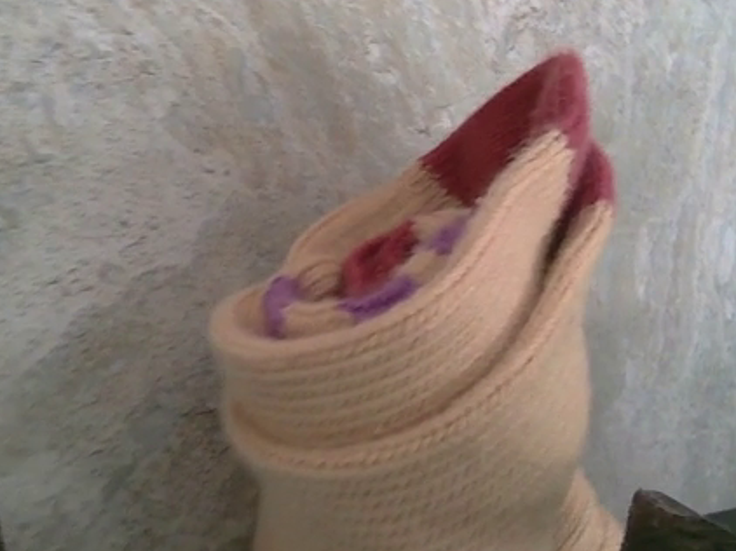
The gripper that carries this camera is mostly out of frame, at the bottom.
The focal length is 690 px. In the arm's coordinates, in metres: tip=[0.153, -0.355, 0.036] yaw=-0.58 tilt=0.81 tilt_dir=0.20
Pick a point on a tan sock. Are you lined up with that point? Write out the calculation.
Tan sock: at (405, 403)
Spot straight below the gripper: (314, 533)
Offset right in the picture ≈ -0.001 m
Offset up in the picture ≈ 0.020 m
Picture right, in the arm's axes = (cos(yaw), sin(yaw)) = (cos(-0.58), sin(-0.58)) = (0.836, -0.548)
Picture up, in the arm's axes = (-sin(yaw), cos(yaw)) = (0.548, 0.836)
Move = offset right · picture right + offset up · picture up = -0.001 · (0.836, -0.548) + 0.020 · (0.548, 0.836) = (0.010, 0.017) m
New position = tip + move = (0.153, -0.355) + (0.010, 0.017) = (0.163, -0.338) m
Distance to move = √(0.010² + 0.017²) = 0.01972 m
Lined up (within 0.02 m)? 0.01972 < 0.02, so yes
